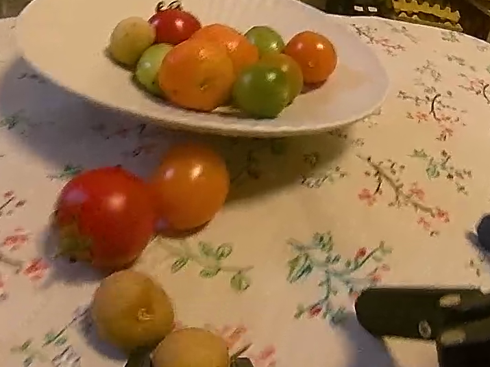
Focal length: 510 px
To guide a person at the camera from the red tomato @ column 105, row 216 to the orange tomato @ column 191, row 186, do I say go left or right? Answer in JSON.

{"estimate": "right"}

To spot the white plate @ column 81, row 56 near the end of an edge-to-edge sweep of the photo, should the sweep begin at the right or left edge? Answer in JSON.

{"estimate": "right"}

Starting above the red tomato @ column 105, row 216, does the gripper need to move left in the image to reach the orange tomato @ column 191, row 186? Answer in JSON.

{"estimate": "no"}

